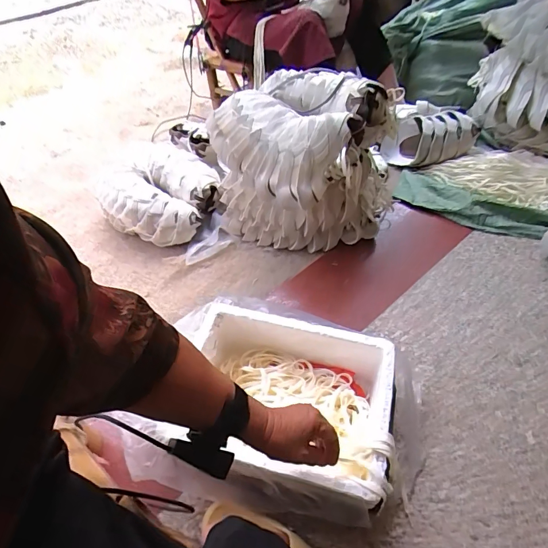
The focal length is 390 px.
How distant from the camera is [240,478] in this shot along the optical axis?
0.595 metres

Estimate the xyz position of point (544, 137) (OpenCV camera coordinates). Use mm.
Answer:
(758, -383, 1083)

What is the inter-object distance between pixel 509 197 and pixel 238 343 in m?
0.850

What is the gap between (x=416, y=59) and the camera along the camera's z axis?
4.516ft

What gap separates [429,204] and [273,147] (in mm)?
508

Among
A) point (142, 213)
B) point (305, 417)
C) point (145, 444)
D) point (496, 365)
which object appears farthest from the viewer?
point (142, 213)

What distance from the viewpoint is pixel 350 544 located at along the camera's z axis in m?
0.614

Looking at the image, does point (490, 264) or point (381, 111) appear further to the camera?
point (490, 264)

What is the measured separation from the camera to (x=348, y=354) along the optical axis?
70.6 cm

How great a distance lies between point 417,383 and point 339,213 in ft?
1.431

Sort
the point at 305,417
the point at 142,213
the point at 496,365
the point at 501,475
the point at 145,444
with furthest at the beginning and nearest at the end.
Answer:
the point at 142,213 > the point at 496,365 > the point at 501,475 > the point at 145,444 > the point at 305,417

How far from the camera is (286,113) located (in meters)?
0.855

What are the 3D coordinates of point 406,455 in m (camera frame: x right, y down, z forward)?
(0.238, 0.325, 0.695)

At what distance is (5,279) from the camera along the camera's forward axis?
18.0 centimetres

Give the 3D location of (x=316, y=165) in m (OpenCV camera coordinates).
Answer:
(0.089, -0.228, 0.814)

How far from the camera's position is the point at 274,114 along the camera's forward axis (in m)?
0.858

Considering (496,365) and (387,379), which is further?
(496,365)

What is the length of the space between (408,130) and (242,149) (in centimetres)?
60.8

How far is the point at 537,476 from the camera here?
2.195 ft

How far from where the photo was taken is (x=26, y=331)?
0.608 feet

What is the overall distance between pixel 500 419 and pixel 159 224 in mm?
906

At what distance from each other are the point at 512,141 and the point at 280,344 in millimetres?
953
